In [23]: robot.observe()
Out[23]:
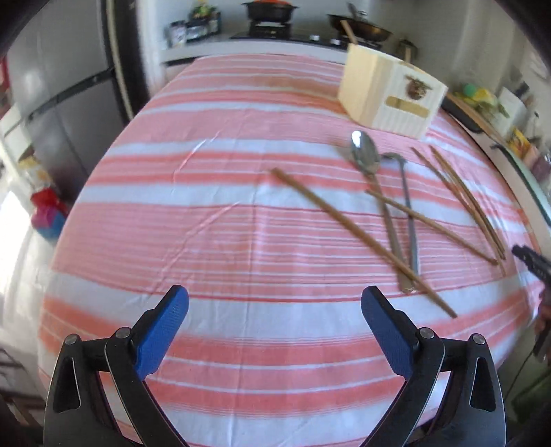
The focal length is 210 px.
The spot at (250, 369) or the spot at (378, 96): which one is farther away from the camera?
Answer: The spot at (378, 96)
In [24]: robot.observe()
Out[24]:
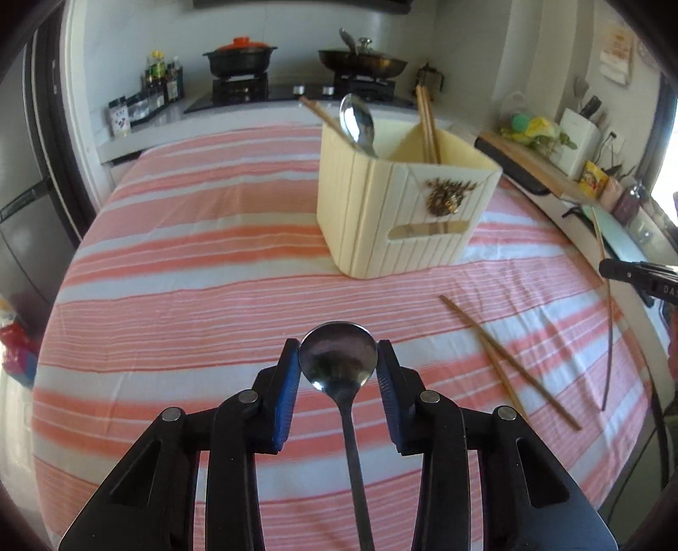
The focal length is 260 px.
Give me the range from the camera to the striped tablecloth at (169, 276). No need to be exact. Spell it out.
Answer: Twenty-four centimetres
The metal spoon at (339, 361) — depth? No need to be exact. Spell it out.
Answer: Eleven centimetres
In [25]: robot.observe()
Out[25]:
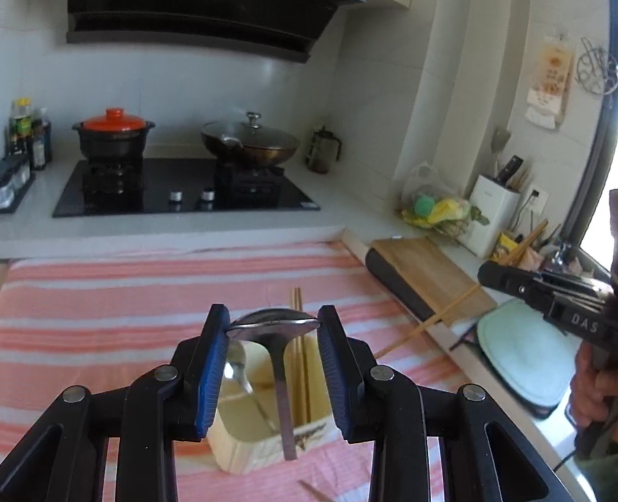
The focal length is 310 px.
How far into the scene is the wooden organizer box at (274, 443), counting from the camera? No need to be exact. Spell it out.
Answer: Twenty-eight centimetres
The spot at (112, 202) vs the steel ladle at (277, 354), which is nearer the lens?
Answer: The steel ladle at (277, 354)
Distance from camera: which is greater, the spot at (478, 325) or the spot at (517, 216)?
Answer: The spot at (517, 216)
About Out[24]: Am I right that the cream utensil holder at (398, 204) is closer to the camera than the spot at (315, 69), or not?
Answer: Yes
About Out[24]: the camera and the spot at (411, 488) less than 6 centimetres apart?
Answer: No
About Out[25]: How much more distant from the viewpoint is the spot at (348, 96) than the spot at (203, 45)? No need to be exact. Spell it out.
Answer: Twenty-eight centimetres
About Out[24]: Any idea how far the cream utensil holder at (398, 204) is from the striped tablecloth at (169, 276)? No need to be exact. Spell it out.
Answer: Twenty-three centimetres
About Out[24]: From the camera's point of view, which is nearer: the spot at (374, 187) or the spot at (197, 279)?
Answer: The spot at (374, 187)
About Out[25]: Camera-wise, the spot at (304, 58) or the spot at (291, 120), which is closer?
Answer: The spot at (304, 58)
